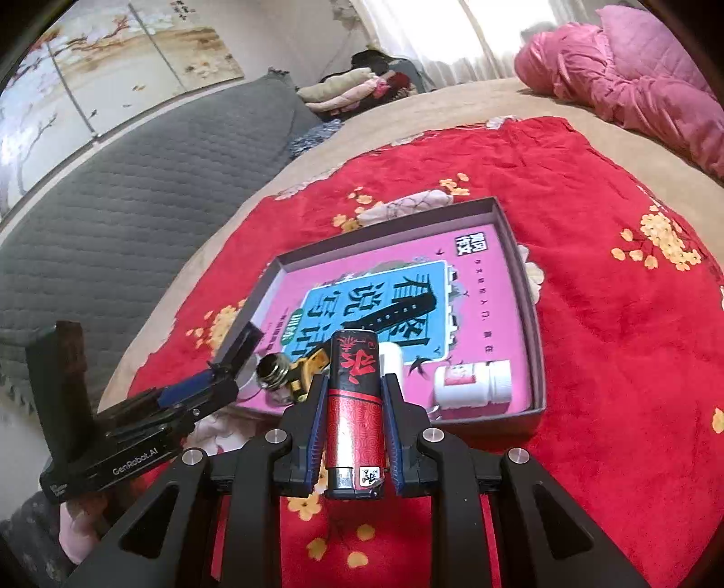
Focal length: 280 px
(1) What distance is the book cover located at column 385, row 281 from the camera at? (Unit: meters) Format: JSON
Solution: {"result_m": 0.282}
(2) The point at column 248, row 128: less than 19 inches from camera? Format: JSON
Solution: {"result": false}
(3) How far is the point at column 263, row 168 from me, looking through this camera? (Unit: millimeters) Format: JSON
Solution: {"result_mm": 1106}
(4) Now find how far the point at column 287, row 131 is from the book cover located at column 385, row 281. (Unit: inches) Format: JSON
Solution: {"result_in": 56.1}
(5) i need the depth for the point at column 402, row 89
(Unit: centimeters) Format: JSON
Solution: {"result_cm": 147.3}
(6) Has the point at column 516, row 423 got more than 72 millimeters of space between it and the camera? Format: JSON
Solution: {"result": true}
